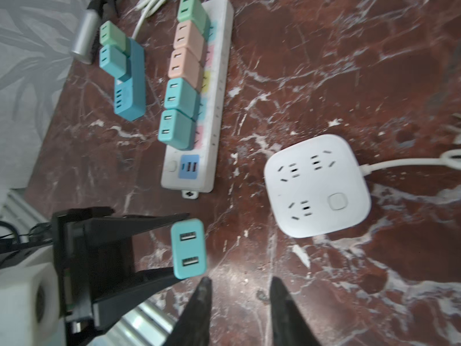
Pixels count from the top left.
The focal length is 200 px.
In a copy of this image mirrored top-to-bottom, is the white rounded-square socket block at pixel x=317, y=190 to the right or left of the teal charger at pixel x=177, y=126?
(A) left
(B) right
B
For a person standing opposite the camera and facing it, which side of the teal charger at pixel x=177, y=126 is the white rounded-square socket block at pixel x=317, y=190 on from their point of view, right or left?
(A) left
(B) right
A
A laser rangefinder at the camera fires one pulse that strikes both the teal plug at pixel x=186, y=231 and the teal charger at pixel x=177, y=126. Does the reflection off the teal plug at pixel x=186, y=231 come back earlier?
(A) no
(B) yes
B
From the camera's perspective, if the gripper moves sideways to knock the long power strip at pixel x=188, y=167 aside, is the gripper side closest to the long power strip at pixel x=188, y=167 its left or right?
(A) right
(B) left
B
A time-of-flight sensor at the camera times light round trips. Which gives the longer round trip: the teal charger at pixel x=177, y=126 or the teal plug at pixel x=186, y=231?
(A) the teal charger
(B) the teal plug
A
